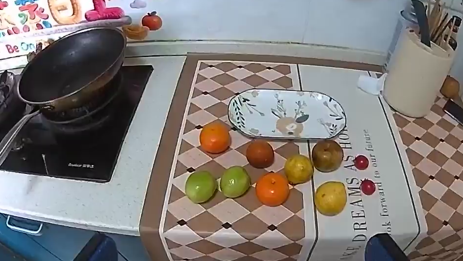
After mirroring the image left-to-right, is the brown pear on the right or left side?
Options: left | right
left
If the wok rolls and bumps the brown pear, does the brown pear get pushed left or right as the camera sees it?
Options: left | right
right
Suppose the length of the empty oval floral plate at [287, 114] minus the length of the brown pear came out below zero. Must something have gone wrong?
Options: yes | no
yes
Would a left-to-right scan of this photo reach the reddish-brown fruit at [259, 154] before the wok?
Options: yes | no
no
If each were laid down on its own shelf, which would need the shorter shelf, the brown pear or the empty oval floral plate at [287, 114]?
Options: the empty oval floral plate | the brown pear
the brown pear
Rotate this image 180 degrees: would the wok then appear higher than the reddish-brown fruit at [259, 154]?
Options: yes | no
no
